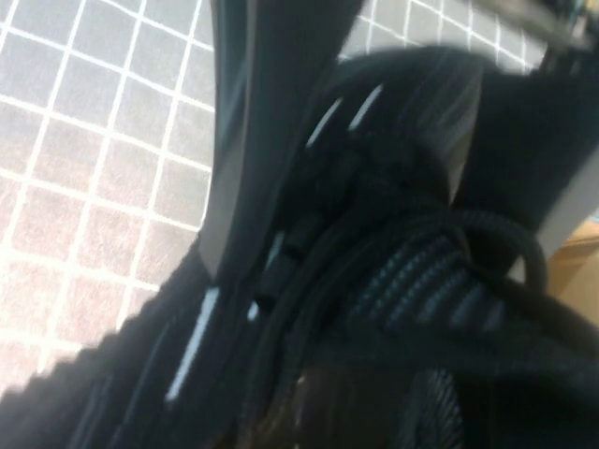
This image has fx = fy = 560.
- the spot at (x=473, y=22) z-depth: 0.61 m.
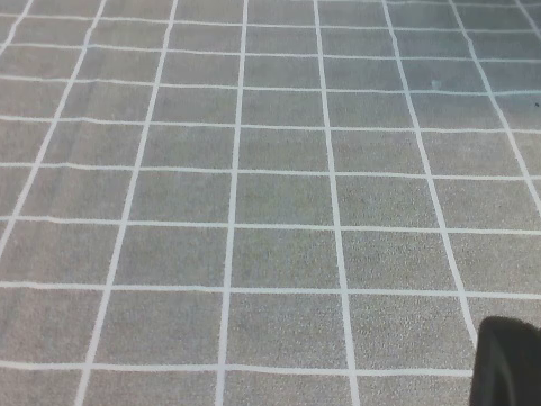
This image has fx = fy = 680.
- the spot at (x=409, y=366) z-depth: 0.25 m.
